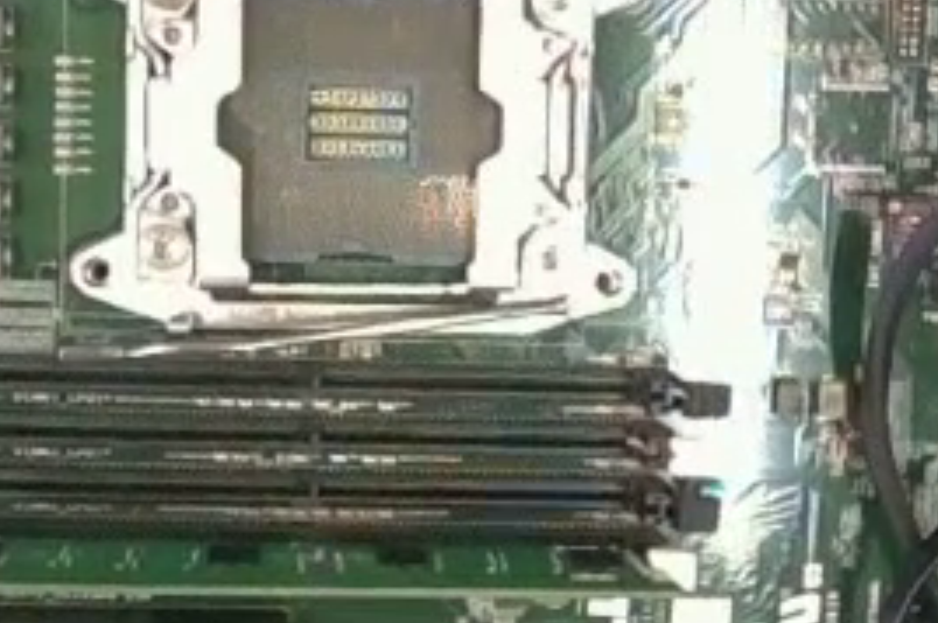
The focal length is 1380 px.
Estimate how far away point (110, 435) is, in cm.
25.4
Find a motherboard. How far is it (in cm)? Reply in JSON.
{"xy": [204, 162], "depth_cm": 24.5}
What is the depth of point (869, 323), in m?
0.257
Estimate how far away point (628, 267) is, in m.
0.256
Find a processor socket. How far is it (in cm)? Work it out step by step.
Pixel: (362, 85)
Edges: (127, 115), (589, 115)
Apparent size = 589 - 127 = 462 px
Real size ≈ 8.4 cm
Distance = focal length * real size / apparent size = 1380 * 8.4 / 462 = 25.1 cm
